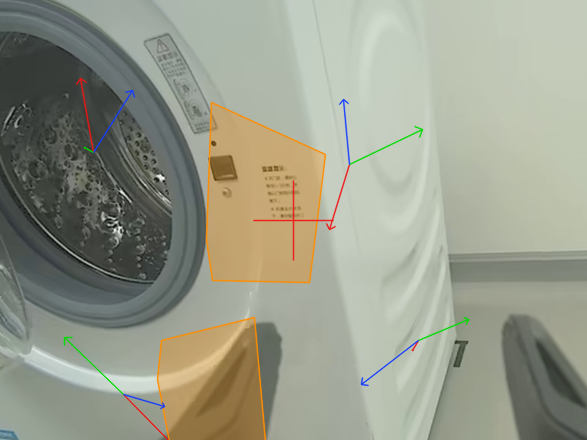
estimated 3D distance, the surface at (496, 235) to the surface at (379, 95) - 62.0 centimeters.
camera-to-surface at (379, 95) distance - 57.9 centimeters.
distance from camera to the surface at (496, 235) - 108.7 centimeters.
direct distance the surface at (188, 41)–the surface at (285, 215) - 15.1 centimeters.
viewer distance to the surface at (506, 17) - 92.8 centimeters.
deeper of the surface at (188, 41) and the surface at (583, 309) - The surface at (583, 309).
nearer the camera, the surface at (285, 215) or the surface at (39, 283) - The surface at (285, 215).
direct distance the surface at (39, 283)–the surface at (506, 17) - 79.9 centimeters.
